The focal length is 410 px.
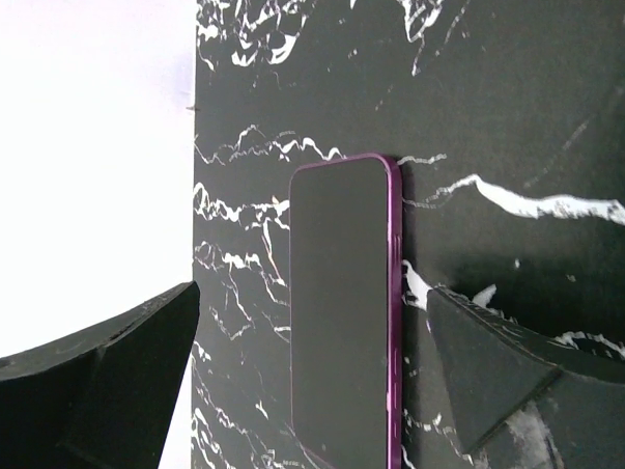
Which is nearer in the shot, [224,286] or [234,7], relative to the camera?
[234,7]

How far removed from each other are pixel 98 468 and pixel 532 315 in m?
0.12

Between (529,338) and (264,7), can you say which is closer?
(529,338)

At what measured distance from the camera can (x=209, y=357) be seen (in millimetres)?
339

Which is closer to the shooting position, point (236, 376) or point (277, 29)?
point (277, 29)

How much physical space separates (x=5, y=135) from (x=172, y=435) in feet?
0.96

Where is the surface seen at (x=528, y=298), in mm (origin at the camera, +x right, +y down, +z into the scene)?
(67, 20, 124)

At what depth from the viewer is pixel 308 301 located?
215 millimetres

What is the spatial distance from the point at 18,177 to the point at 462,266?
0.975ft

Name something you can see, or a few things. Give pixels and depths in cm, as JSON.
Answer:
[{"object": "table", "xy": [523, 82], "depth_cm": 12.2}, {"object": "phone", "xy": [342, 320], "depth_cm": 19.2}]

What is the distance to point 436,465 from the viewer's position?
0.507 feet

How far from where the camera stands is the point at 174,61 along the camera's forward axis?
329mm

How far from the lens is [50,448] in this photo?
6.8 cm

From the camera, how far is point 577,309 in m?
0.11

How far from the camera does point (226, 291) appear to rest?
305mm

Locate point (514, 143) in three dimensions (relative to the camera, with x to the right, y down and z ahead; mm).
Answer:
(63, -28, 125)

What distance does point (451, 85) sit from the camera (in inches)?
5.62

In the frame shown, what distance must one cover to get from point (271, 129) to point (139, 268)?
18.0 centimetres
